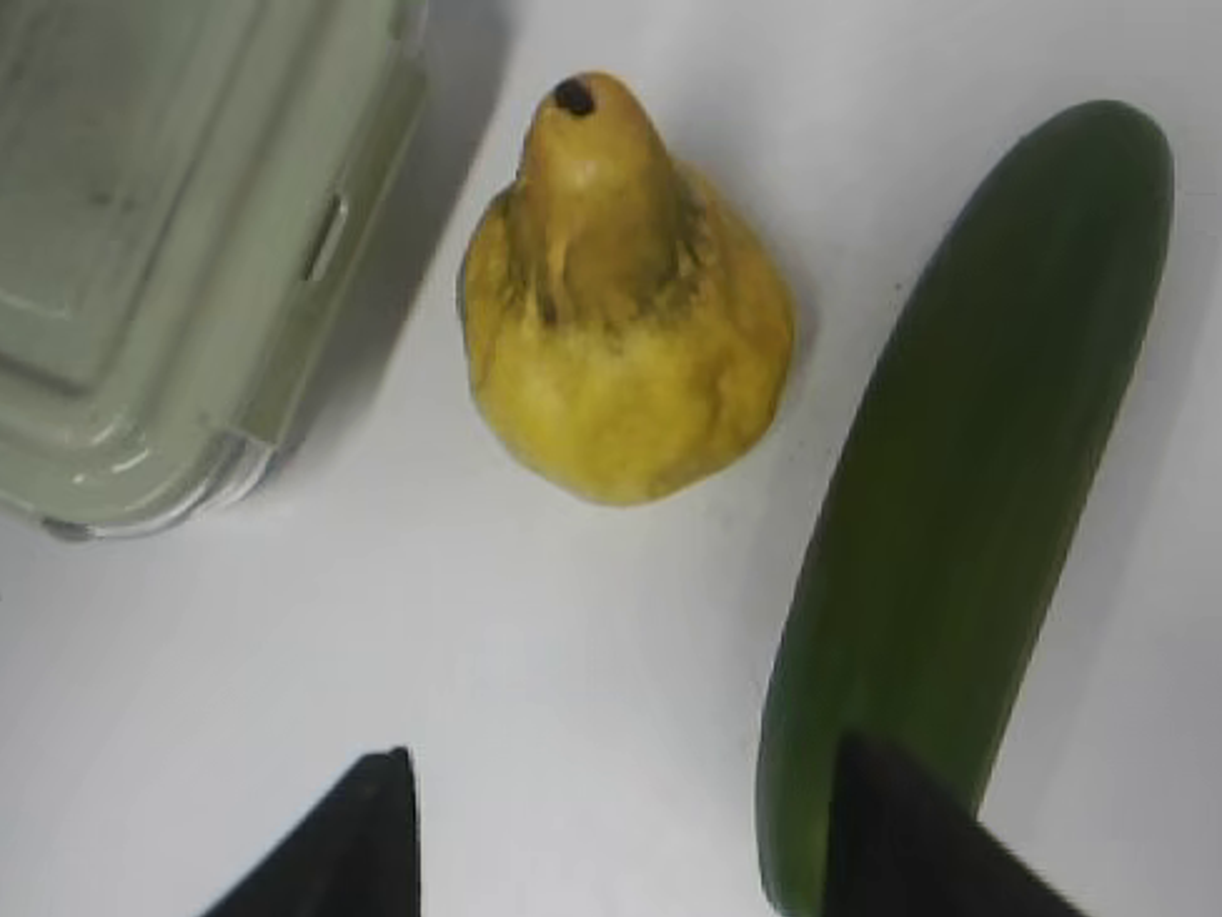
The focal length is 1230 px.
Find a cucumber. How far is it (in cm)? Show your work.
Position in the image: (977, 479)
Edges: (834, 470), (1067, 553)
Apparent span = √((1067 − 834)² + (553 − 470)²) = 247 px
True span ≈ 4.8 cm
Distance from the camera = focal length × true span ÷ apparent span = 1230 × 4.8 ÷ 247 = 23.9 cm
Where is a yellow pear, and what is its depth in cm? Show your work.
Position in the image: (627, 329)
Edges: (504, 196), (735, 460)
Apparent span = √((735 − 504)² + (460 − 196)²) = 351 px
True span ≈ 6.9 cm
Distance from the camera = focal length × true span ÷ apparent span = 1230 × 6.9 ÷ 351 = 24.2 cm
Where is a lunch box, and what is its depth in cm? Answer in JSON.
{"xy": [103, 226], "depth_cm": 25.1}
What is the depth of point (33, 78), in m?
0.26
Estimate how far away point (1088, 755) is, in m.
0.26
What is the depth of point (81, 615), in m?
0.30
